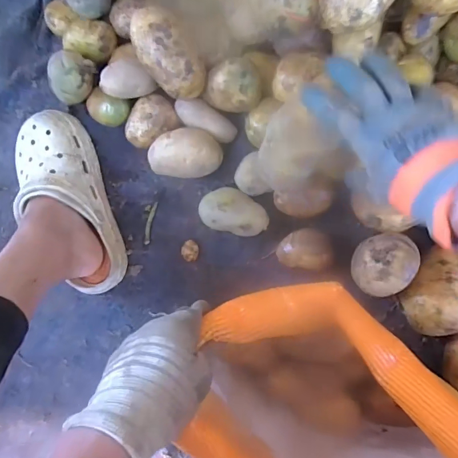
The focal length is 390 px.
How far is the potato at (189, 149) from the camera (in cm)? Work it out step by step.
Endpoints: (147, 152), (223, 152)
Actual size ≈ 10.4 cm
Apparent size = 223 - 147 = 76 px
Depth = focal length × actual size / apparent size = 390 × 10.4 / 76 = 53.4 cm
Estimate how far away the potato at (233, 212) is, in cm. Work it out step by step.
Endpoints: (199, 203), (269, 221)
Actual size ≈ 9.9 cm
Apparent size = √((269 - 199)² + (221 - 203)²) = 72 px
Depth = focal length × actual size / apparent size = 390 × 9.9 / 72 = 53.6 cm
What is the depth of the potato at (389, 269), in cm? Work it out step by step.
Endpoints: (350, 264), (420, 264)
Actual size ≈ 8.3 cm
Apparent size = 420 - 350 = 70 px
Depth = focal length × actual size / apparent size = 390 × 8.3 / 70 = 46.2 cm
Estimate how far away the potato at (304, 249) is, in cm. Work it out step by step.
Endpoints: (275, 250), (332, 250)
Actual size ≈ 7.7 cm
Apparent size = 332 - 275 = 57 px
Depth = focal length × actual size / apparent size = 390 × 7.7 / 57 = 52.7 cm
